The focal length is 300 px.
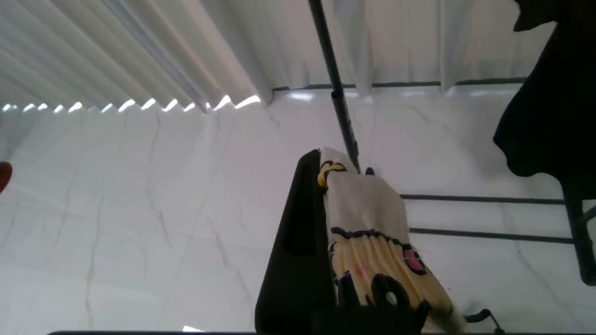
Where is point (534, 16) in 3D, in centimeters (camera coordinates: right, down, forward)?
(44.2, -28.5, 56.0)

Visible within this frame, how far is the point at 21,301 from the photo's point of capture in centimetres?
157.0

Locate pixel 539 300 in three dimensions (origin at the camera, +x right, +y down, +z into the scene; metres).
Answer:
(0.787, 0.425, 0.976)

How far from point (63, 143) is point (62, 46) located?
2.506ft

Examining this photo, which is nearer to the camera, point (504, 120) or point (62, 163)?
point (504, 120)

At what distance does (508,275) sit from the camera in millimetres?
1029

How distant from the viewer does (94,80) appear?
1.867 metres

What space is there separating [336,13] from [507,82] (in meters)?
0.822

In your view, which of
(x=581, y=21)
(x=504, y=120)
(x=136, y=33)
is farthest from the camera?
(x=136, y=33)

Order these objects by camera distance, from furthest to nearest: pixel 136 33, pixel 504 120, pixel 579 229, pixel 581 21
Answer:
pixel 136 33 > pixel 579 229 > pixel 504 120 > pixel 581 21

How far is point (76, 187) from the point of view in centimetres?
184.8

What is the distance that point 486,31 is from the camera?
1.211 metres

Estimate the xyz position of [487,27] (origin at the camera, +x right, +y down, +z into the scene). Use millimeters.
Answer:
(762, -566, 1200)

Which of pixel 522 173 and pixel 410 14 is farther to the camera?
pixel 410 14

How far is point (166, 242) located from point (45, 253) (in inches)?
31.18

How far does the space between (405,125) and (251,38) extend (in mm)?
837

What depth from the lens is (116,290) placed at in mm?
1443

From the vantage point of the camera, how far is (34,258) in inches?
66.33

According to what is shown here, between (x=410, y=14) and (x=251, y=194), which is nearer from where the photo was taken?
(x=410, y=14)

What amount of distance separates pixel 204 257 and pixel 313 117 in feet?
2.858

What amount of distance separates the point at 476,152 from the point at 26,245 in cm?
242.6

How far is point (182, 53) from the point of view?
152.2cm

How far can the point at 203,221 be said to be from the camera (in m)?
1.480
